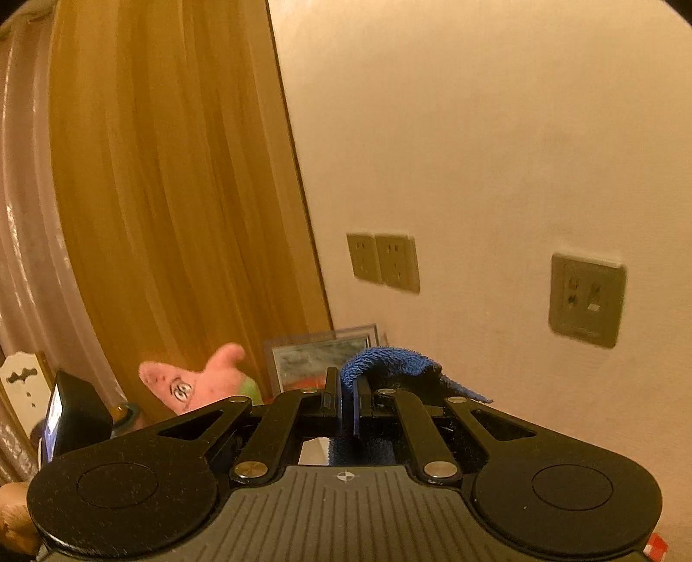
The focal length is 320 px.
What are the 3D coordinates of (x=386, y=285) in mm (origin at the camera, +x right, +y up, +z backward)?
(70, 24, -548)

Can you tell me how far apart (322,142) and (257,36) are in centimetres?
32.7

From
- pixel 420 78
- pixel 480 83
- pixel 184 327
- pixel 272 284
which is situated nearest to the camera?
pixel 480 83

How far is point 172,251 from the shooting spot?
0.538 metres

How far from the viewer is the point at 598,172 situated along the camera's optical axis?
0.681 ft

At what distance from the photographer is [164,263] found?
0.533 m

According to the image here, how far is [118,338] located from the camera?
500 mm

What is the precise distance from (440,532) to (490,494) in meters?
0.013

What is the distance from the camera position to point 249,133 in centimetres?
57.1

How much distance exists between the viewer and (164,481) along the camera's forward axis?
0.155 ft

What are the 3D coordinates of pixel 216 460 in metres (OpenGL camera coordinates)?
(-0.028, -0.035, -0.060)

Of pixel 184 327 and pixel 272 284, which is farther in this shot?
pixel 272 284

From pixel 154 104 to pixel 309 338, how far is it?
547 mm

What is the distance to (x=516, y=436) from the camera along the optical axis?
6.9 cm

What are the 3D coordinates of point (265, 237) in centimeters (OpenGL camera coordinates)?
(-16.3, 12.8, -63.9)

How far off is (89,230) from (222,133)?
0.316 meters

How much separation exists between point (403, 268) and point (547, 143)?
0.950 ft

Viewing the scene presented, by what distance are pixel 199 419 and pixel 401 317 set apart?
484mm

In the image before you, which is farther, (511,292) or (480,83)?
(511,292)

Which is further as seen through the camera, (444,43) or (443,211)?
(443,211)

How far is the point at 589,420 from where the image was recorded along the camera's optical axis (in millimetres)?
281

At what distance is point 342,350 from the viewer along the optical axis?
0.582 meters

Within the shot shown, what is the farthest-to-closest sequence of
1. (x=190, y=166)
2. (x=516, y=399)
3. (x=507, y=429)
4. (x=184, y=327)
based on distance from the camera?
(x=184, y=327) > (x=190, y=166) > (x=516, y=399) > (x=507, y=429)
